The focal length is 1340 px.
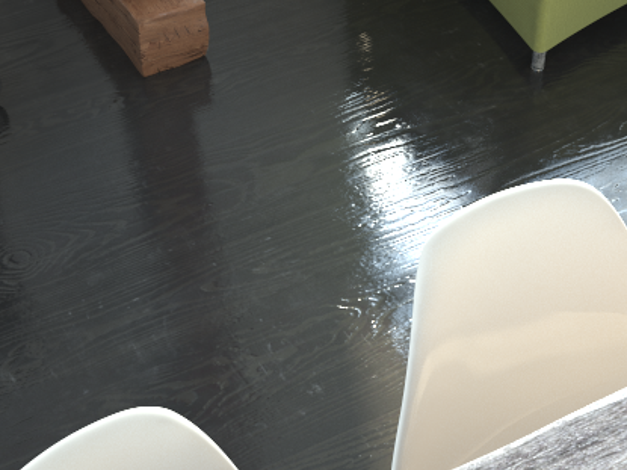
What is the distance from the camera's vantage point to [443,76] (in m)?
3.12

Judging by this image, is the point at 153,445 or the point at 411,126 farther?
the point at 411,126

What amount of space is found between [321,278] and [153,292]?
1.08 feet

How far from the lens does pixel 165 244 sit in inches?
106

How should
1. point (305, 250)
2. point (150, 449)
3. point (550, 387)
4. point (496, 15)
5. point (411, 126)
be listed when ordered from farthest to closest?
point (496, 15) → point (411, 126) → point (305, 250) → point (550, 387) → point (150, 449)

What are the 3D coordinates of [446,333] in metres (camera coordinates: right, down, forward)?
(0.15, 0.11, 1.56)

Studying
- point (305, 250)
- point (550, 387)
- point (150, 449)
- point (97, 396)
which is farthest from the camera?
point (305, 250)

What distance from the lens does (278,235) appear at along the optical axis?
272 centimetres

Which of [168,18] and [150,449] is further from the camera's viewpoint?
[168,18]

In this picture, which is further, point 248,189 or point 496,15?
point 496,15

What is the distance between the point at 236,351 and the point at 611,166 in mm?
934

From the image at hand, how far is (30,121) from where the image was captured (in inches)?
119

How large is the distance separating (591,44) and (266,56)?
2.53 feet

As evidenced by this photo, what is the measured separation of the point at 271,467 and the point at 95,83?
3.96 ft

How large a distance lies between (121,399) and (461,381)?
94 centimetres

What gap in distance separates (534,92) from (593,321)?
1460mm

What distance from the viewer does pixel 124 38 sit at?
3.16 m

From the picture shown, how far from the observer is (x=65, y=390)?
7.92 ft

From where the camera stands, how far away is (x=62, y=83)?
312cm

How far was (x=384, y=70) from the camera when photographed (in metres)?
3.14

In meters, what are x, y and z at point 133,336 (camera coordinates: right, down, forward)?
(-0.34, 0.19, 2.51)

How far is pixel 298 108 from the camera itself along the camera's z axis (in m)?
3.04

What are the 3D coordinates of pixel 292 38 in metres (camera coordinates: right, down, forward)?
(-0.05, -0.48, 3.24)
